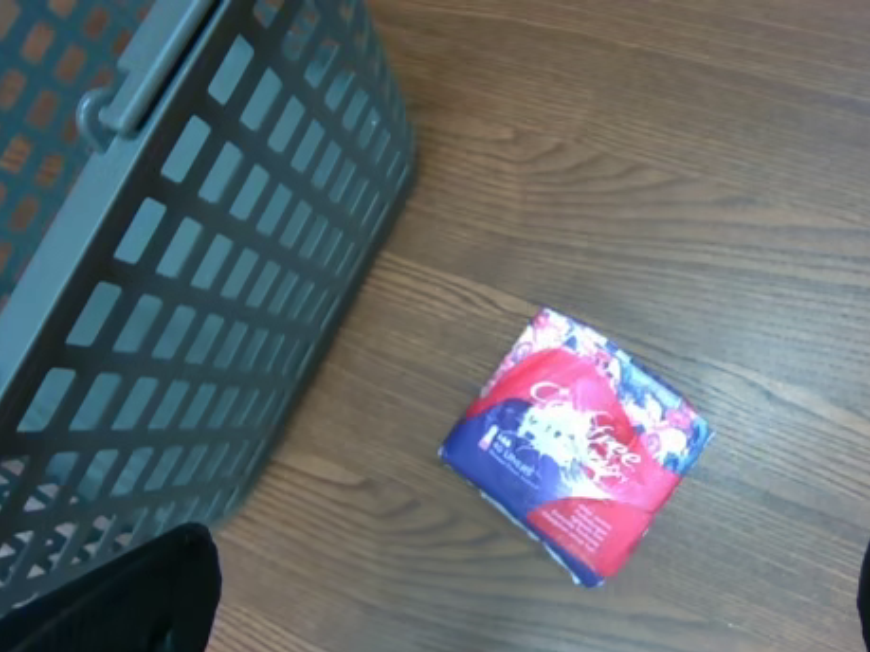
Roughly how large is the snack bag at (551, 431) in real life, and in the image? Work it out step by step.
Physical size ≈ 12.8 cm
Edges: (487, 385), (658, 508)
Apparent size = √((658 - 487)² + (508 - 385)²) = 211 px
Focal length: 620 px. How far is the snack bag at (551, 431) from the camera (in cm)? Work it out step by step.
Distance from the camera = focal length · physical size / apparent size = 620 · 12.8 / 211 = 37.6 cm
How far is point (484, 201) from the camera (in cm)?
46.8
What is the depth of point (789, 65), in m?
0.449
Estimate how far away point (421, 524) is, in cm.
43.7
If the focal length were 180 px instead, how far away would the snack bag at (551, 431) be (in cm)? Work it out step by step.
Distance from the camera = focal length · physical size / apparent size = 180 · 12.8 / 211 = 10.9 cm
